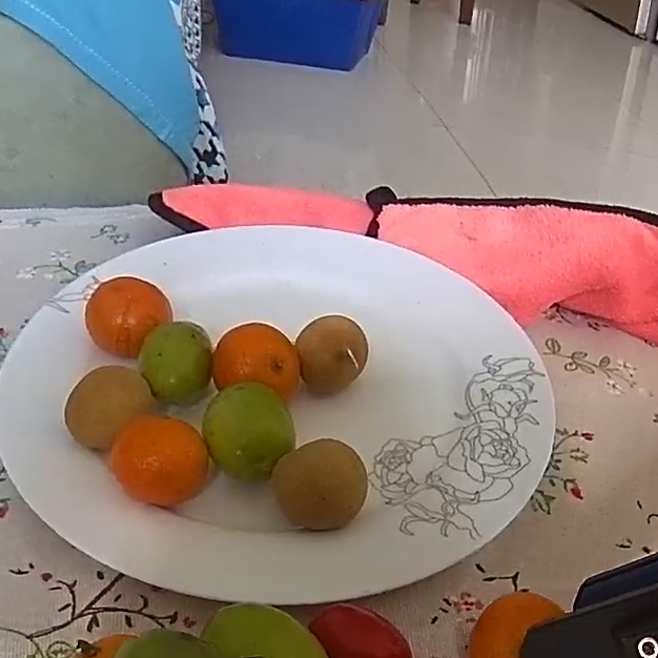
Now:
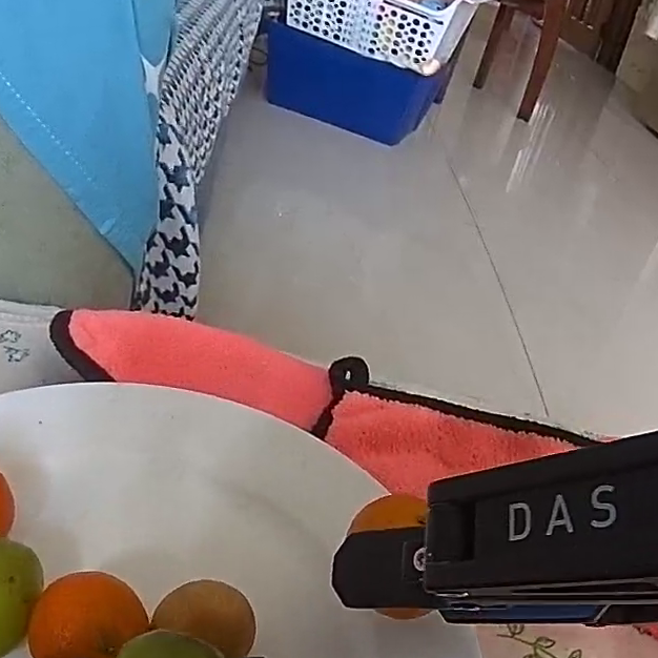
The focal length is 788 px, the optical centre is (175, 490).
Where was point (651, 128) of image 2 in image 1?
[589, 9]
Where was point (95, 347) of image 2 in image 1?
[188, 209]
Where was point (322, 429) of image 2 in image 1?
[374, 233]
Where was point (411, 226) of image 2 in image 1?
[385, 138]
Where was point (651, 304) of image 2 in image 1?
[621, 165]
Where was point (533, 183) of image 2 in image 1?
[488, 79]
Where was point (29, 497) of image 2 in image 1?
[174, 312]
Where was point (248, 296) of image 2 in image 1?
hidden
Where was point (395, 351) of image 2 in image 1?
hidden
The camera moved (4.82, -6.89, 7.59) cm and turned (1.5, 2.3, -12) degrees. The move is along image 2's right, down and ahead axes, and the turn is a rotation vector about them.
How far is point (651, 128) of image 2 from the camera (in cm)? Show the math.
Match in image 1: (589, 9)
Lens distortion: too large to triangulate
Depth by eye ~ 259.1 cm
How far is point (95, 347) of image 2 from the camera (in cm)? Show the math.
Match in image 1: (188, 209)
Lens distortion: too large to triangulate
Depth by eye ~ 28.7 cm
